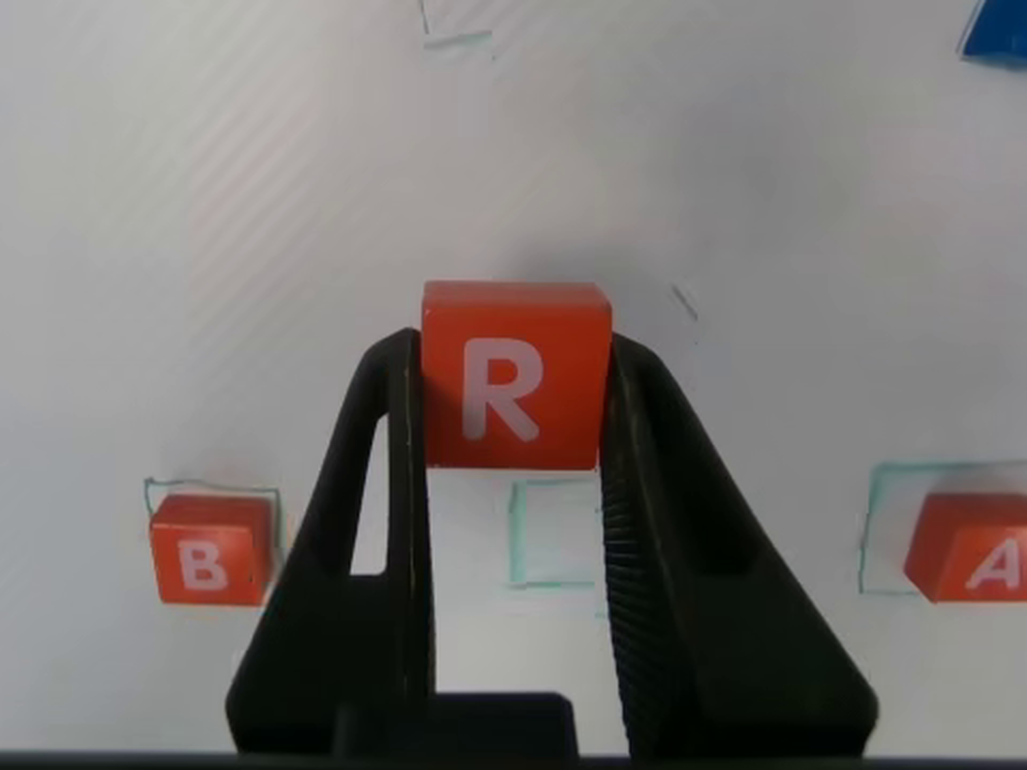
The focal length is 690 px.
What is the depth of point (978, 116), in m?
0.164
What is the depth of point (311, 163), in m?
0.167
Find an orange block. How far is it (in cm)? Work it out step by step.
Position in the image: (983, 544)
Endpoints: (983, 495), (983, 599)
Size in the image = 599 - 495 = 104 px
True size ≈ 3.1 cm
Distance = focal length · true size / size in the image = 690 · 3.1 / 104 = 20.6 cm
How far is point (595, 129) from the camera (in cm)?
16.4
